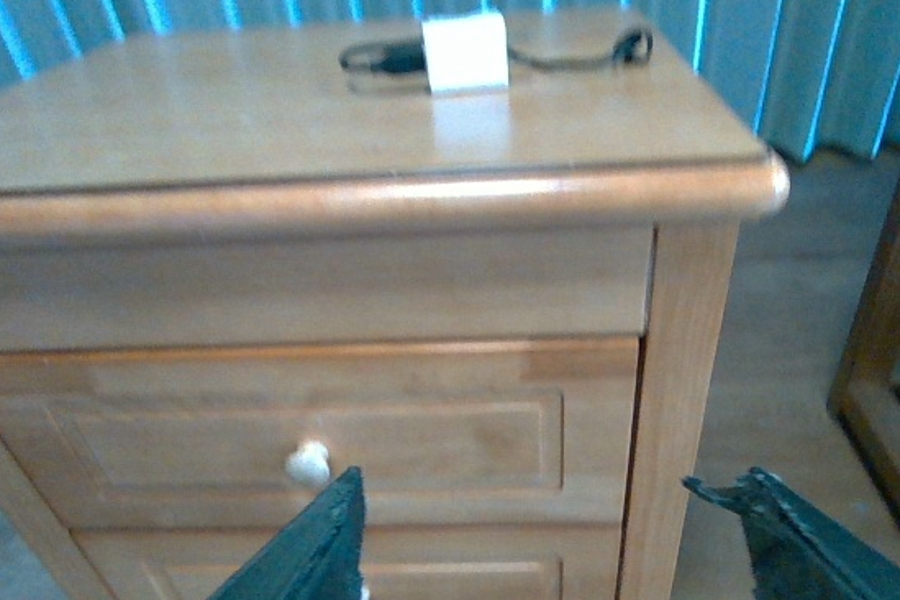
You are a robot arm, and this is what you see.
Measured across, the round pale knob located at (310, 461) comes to 1.0in.
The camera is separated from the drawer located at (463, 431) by 14.6in.
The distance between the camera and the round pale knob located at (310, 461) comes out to 14.6in.
